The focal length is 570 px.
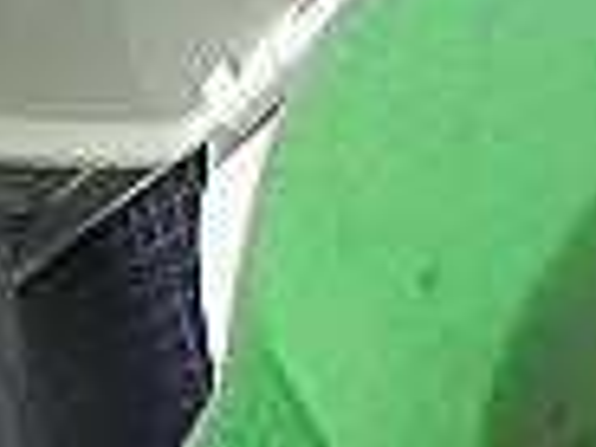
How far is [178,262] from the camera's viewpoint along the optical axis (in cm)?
92.8

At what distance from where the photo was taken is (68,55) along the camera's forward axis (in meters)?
0.235

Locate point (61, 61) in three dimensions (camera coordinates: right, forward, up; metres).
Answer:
(-0.098, 0.236, 0.067)

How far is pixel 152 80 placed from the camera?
25.6 cm

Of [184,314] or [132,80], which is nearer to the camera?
[132,80]

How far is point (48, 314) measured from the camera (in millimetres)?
1140

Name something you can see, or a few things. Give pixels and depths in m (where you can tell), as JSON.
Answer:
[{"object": "sponge", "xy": [527, 210]}, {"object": "lid", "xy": [9, 35], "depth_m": 0.221}]

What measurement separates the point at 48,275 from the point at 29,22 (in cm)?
102.7

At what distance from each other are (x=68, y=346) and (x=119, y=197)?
325 millimetres

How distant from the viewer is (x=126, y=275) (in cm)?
100.4

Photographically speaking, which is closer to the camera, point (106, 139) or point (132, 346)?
point (106, 139)

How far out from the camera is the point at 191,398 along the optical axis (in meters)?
0.894

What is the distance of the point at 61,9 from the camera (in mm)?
220

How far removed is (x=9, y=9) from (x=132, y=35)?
0.151 feet

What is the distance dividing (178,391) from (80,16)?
0.782 m

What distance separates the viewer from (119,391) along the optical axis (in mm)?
998

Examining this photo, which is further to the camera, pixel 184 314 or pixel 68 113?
pixel 184 314

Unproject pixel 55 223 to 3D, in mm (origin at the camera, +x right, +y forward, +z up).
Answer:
(-445, 1034, -1)
